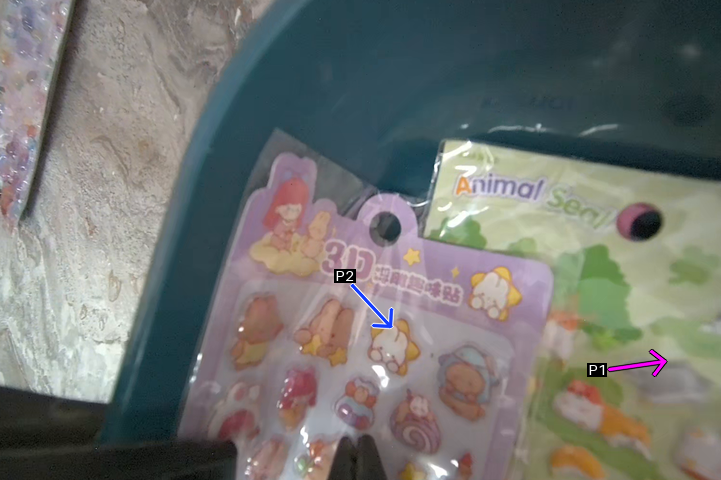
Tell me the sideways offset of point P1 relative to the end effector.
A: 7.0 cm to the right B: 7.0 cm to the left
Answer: A
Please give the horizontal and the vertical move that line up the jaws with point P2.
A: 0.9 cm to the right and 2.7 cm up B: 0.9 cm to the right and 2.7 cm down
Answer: A
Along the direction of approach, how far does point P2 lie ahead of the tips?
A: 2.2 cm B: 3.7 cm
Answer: A
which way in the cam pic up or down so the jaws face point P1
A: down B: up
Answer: B
